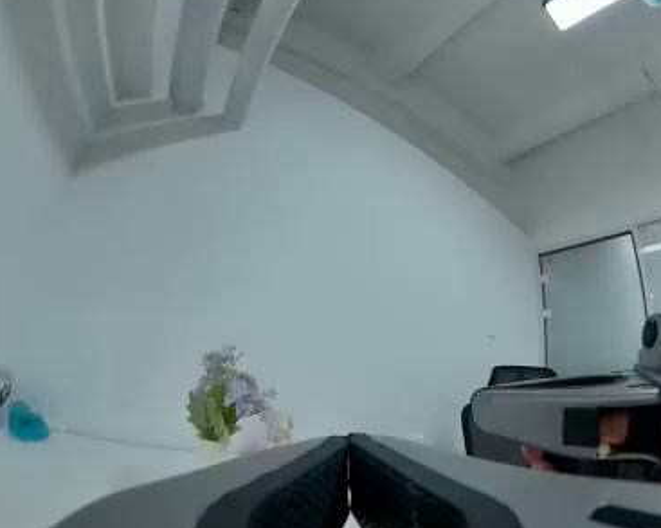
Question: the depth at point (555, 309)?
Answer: It's about 76.4in away.

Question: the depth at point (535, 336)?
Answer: It's about 75.2in away.

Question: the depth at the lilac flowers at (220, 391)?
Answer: It's about 15.5in away.

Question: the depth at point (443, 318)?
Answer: It's about 54.7in away.

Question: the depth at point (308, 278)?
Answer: It's about 42.4in away.

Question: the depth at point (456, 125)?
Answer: It's about 90.1in away.

